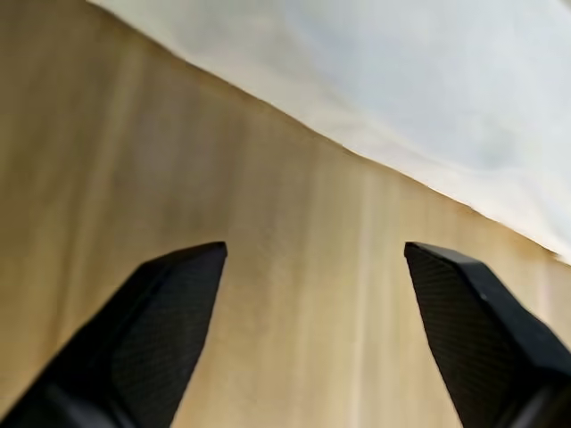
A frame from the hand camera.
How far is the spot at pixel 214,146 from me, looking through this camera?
4.9 inches.
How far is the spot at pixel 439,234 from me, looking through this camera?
7.4 inches.
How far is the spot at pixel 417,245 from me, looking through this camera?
3.6 inches.
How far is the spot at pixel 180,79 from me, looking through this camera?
4.7 inches.
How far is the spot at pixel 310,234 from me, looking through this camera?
5.8 inches.
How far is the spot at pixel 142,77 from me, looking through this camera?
4.4 inches.
